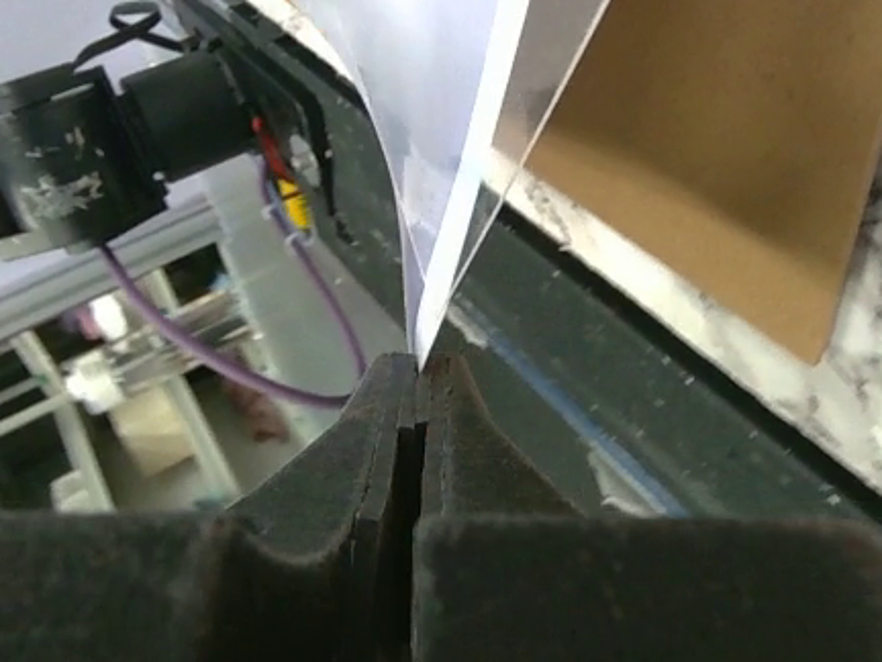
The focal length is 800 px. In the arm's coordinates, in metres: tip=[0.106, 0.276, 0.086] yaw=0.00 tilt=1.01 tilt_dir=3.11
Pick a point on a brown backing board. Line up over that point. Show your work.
Brown backing board: pixel (713, 129)
Where the gripper would land: (698, 222)
Error right in the picture ≈ -0.003 m
Error up in the picture ≈ 0.024 m
Picture right, in the arm's axes = (cos(yaw), sin(yaw)) = (cos(0.00), sin(0.00)) = (1.000, 0.000)
Picture up, in the arm's axes = (-sin(yaw), cos(yaw)) = (0.000, 1.000)
Move = error right × picture right + error up × picture up = -0.003 × (1.000, 0.000) + 0.024 × (0.000, 1.000) = (-0.003, 0.024) m
Goal = tip + move = (0.106, 0.276) + (-0.003, 0.024) = (0.103, 0.300) m
Distance to move = √((-0.003)² + 0.024²) = 0.024 m
Lined up already (within 0.02 m)? 0.024 ≥ 0.02, so no
